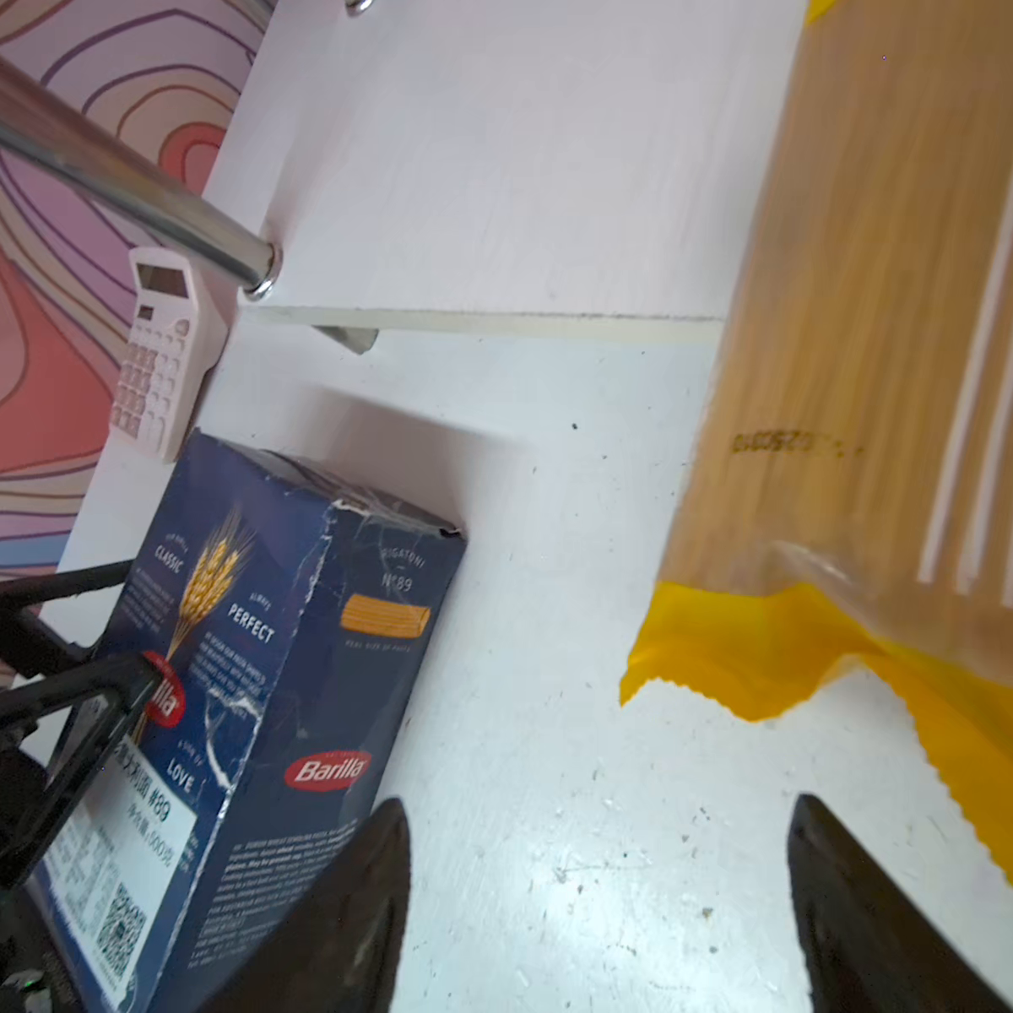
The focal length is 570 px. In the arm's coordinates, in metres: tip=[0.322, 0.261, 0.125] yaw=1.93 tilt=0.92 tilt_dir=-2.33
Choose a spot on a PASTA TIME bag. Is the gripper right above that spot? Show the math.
PASTA TIME bag: at (894, 518)
Where the gripper would land: (749, 771)
Error right in the picture ≈ 0.053 m
Error up in the picture ≈ 0.045 m
Picture right, in the arm's axes = (cos(yaw), sin(yaw)) = (cos(1.93), sin(1.93)) = (-0.352, 0.936)
Picture up, in the arm's axes = (-sin(yaw), cos(yaw)) = (-0.936, -0.352)
Move = error right · picture right + error up · picture up = 0.053 · (-0.352, 0.936) + 0.045 · (-0.936, -0.352) = (-0.061, 0.034) m
New position = tip + move = (0.322, 0.261) + (-0.061, 0.034) = (0.261, 0.295) m
Length of the move = √((-0.061)² + 0.034²) = 0.070 m
Lined up (within 0.02 m)? 0.070 ≥ 0.02, so no
